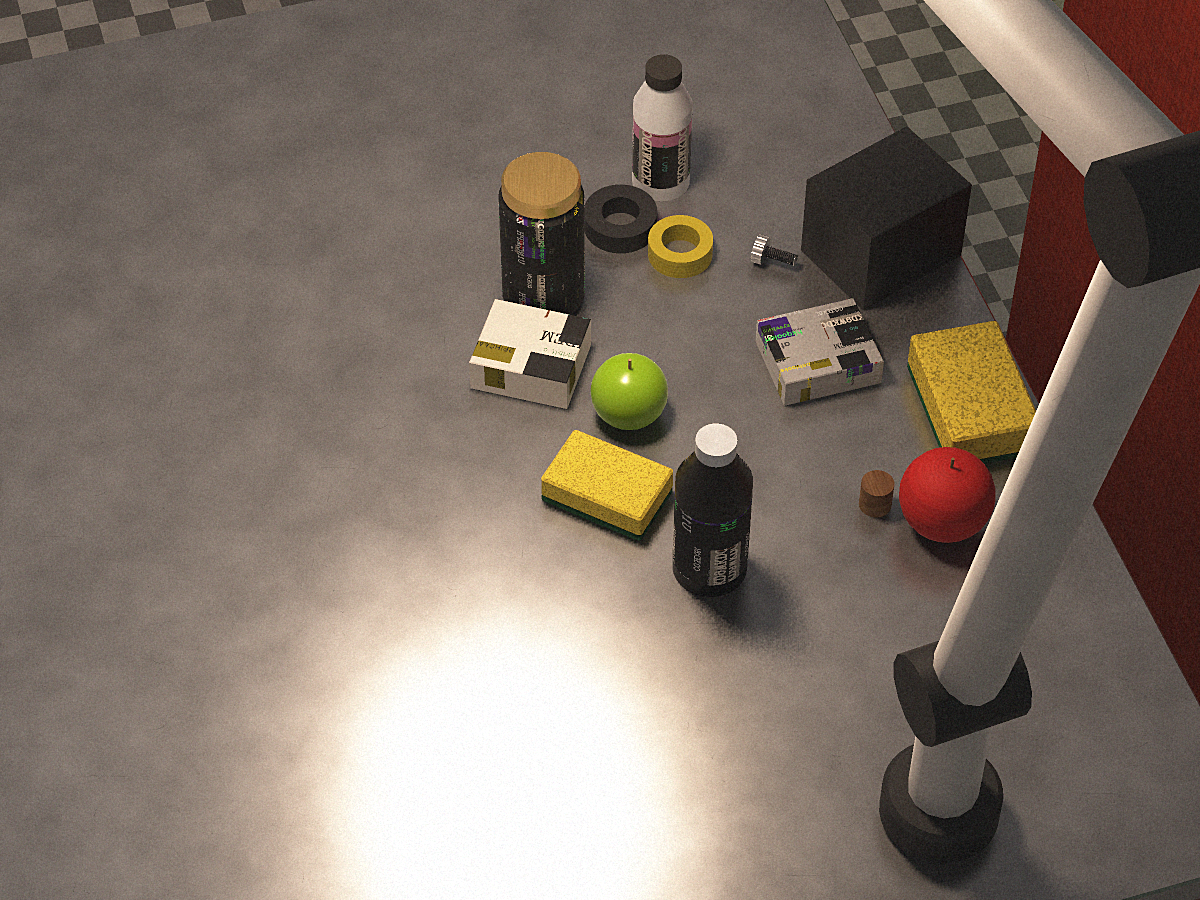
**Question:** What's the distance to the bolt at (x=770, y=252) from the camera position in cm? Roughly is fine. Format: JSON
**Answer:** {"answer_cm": 230}

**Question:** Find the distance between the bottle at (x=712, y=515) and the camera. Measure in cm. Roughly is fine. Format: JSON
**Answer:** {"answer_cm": 202}

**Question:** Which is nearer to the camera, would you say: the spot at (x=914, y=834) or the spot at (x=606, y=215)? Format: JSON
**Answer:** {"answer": "spot at (x=914, y=834)"}

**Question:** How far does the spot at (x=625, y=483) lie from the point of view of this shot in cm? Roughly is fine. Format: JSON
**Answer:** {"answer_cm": 213}

